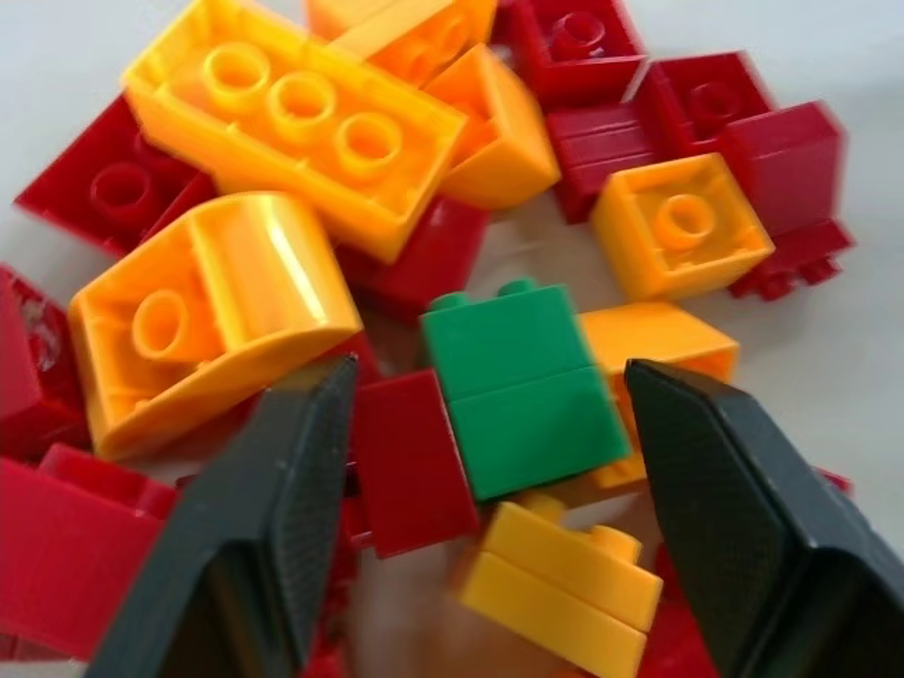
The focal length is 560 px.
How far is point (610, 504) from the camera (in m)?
0.117
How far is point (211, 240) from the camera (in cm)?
10.0
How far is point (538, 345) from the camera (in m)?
0.110
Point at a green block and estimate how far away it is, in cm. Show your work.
Pixel: (547, 430)
Edges: (460, 453), (617, 409)
Apparent size = √((617 - 460)² + (453 - 409)²) = 163 px
Real size ≈ 3.1 cm
Distance from the camera = focal length × real size / apparent size = 560 × 3.1 / 163 = 10.7 cm
